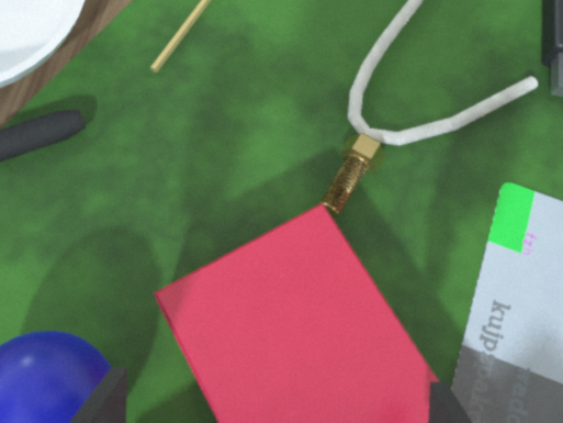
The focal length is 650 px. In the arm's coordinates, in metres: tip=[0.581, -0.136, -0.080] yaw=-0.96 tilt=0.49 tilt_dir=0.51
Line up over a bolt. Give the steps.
Bolt: pixel (352, 170)
Where the gripper would land: (273, 420)
Offset right in the image ≈ 0.023 m
Offset up in the image ≈ 0.080 m
Image right, in the arm's axes = (cos(yaw), sin(yaw)) = (cos(-0.96), sin(-0.96)) = (0.574, -0.819)
Image up, in the arm's axes = (-sin(yaw), cos(yaw)) = (0.819, 0.574)
Move = offset right × image right + offset up × image up = 0.023 × (0.574, -0.819) + 0.080 × (0.819, 0.574) = (0.079, 0.027) m
New position = tip + move = (0.581, -0.136) + (0.079, 0.027) = (0.660, -0.109) m
Distance to move = √(0.079² + 0.027²) = 0.083 m
Lined up to begin with (within 0.02 m)? 0.083 ≥ 0.02, so no
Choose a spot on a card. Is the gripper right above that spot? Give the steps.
Card: pixel (554, 315)
Where the gripper would land: (273, 420)
Offset right in the image ≈ 0.090 m
Offset up in the image ≈ 0.037 m
Image right, in the arm's axes = (cos(yaw), sin(yaw)) = (cos(-0.96), sin(-0.96)) = (0.574, -0.819)
Image up, in the arm's axes = (-sin(yaw), cos(yaw)) = (0.819, 0.574)
Move = offset right × image right + offset up × image up = 0.090 × (0.574, -0.819) + 0.037 × (0.819, 0.574) = (0.082, -0.052) m
New position = tip + move = (0.581, -0.136) + (0.082, -0.052) = (0.663, -0.188) m
Distance to move = √(0.082² + (-0.052)²) = 0.097 m
Lined up (within 0.02 m)? 0.097 ≥ 0.02, so no
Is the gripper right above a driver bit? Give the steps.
Driver bit: pixel (203, 4)
Where the gripper would land: (273, 420)
Offset right in the image ≈ -0.033 m
Offset up in the image ≈ 0.150 m
Image right, in the arm's axes = (cos(yaw), sin(yaw)) = (cos(-0.96), sin(-0.96)) = (0.574, -0.819)
Image up, in the arm's axes = (-sin(yaw), cos(yaw)) = (0.819, 0.574)
Move = offset right × image right + offset up × image up = -0.033 × (0.574, -0.819) + 0.150 × (0.819, 0.574) = (0.104, 0.113) m
New position = tip + move = (0.581, -0.136) + (0.104, 0.113) = (0.685, -0.023) m
Distance to move = √(0.104² + 0.113²) = 0.154 m
Lined up (within 0.02 m)? 0.154 ≥ 0.02, so no
